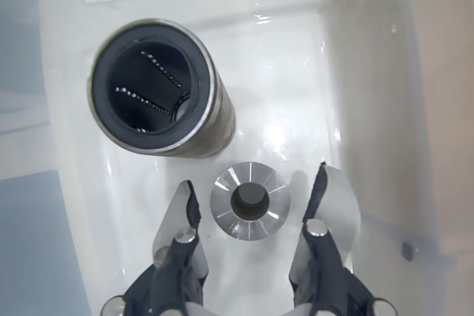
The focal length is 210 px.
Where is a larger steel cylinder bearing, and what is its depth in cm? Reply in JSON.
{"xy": [158, 97], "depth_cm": 11.3}
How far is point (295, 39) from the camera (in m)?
0.142
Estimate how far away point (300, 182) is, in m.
0.151
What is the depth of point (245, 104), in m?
0.147
